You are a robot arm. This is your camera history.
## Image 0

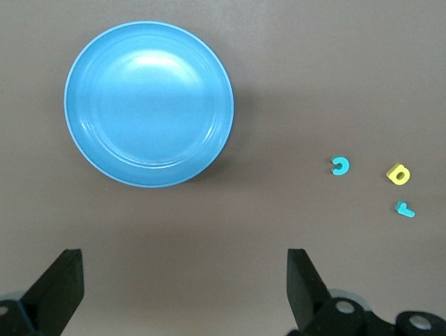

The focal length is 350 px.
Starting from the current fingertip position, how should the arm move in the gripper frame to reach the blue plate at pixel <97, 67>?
Left by 12.1 centimetres / up by 10.8 centimetres / forward by 26.0 centimetres.
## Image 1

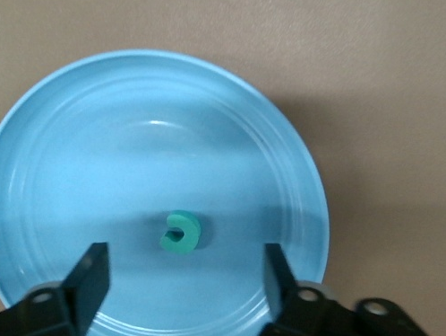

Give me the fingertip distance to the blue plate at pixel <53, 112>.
~11.1 centimetres.
